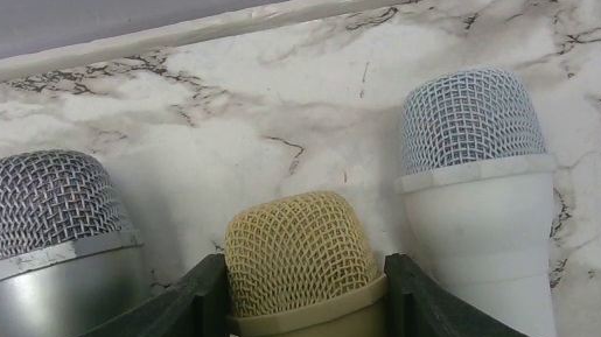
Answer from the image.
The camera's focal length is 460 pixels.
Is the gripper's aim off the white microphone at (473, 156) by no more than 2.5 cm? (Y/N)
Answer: N.
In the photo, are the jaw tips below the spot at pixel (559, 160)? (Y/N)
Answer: Y.
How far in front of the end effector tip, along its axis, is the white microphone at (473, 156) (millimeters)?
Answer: 11
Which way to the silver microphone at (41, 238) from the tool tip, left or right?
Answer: left
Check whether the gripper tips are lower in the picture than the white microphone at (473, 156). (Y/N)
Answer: Y.
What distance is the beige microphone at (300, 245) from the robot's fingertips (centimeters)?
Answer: 2.9
